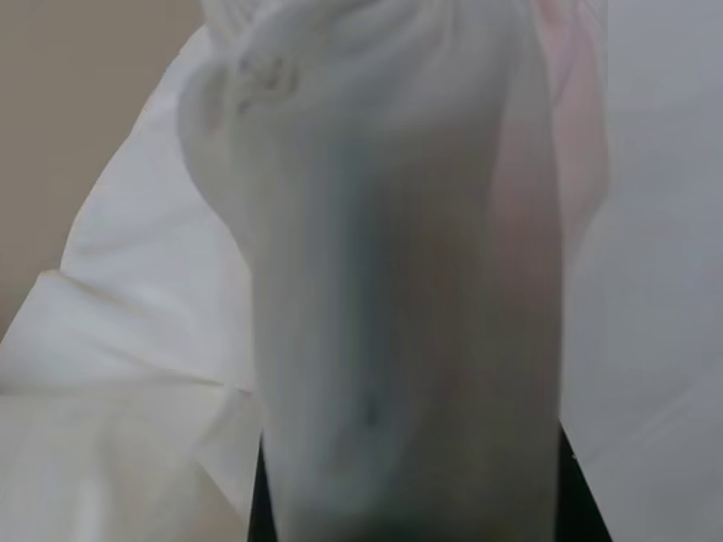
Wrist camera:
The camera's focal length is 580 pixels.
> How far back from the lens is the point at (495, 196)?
It's 9.3cm away.
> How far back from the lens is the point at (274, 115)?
It's 8.9cm away.
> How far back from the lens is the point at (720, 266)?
It's 16.5cm away.
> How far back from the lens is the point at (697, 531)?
It's 14.9cm away.
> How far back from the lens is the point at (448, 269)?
It's 8.1cm away.
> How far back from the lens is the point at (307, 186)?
It's 8.3cm away.
